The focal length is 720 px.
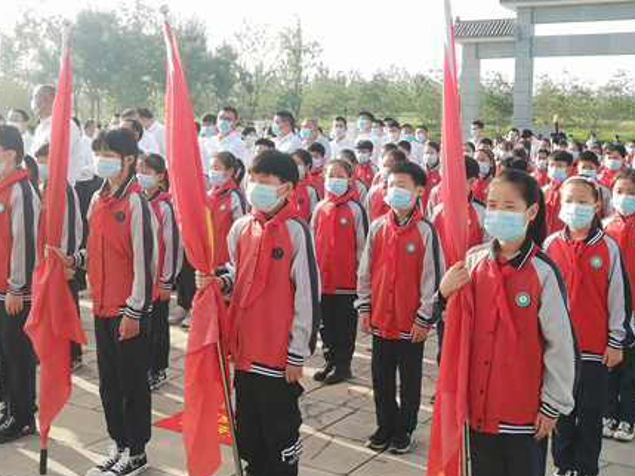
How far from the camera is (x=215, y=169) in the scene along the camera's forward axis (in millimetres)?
6210

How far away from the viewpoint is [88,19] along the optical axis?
27.5 m

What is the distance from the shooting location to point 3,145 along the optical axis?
467 centimetres

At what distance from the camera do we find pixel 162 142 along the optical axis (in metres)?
9.15

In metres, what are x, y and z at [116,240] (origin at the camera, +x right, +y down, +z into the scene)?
(-1.11, 0.01, 4.11)

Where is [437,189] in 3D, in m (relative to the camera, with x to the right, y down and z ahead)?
(1.19, -0.48, 7.00)

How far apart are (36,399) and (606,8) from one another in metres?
22.5

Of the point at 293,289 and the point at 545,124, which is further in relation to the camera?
the point at 545,124

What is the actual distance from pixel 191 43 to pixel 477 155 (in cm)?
2337

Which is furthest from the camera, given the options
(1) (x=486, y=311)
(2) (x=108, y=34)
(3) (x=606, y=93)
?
(3) (x=606, y=93)

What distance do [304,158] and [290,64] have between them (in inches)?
954

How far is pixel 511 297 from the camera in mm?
2831

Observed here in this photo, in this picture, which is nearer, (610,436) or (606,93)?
(610,436)

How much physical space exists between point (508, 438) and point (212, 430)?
4.87 feet

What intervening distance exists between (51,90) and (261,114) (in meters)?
26.7

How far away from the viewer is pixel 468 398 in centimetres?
294

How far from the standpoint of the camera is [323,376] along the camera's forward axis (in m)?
5.75

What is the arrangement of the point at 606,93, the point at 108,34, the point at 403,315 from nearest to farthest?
the point at 403,315 → the point at 108,34 → the point at 606,93

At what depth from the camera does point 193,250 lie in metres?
3.61

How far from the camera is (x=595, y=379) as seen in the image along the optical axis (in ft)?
12.1

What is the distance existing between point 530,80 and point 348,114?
53.5ft

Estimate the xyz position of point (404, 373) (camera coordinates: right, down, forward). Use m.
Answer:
(0.54, 0.83, 4.42)

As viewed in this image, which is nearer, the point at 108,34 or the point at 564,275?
the point at 564,275
